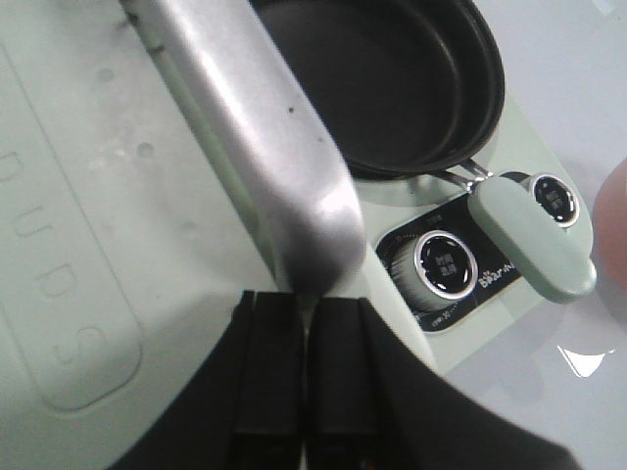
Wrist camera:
1. Depth of the handle at (258, 146) from the viewer?
9.3 centimeters
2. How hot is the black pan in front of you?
I can't tell how hot the pan is from a photo.
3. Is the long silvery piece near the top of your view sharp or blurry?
Blurry
4. The point at (470, 209): more than 40 centimeters from the lens or not? Yes or no?
No
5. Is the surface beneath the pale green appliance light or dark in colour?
Light
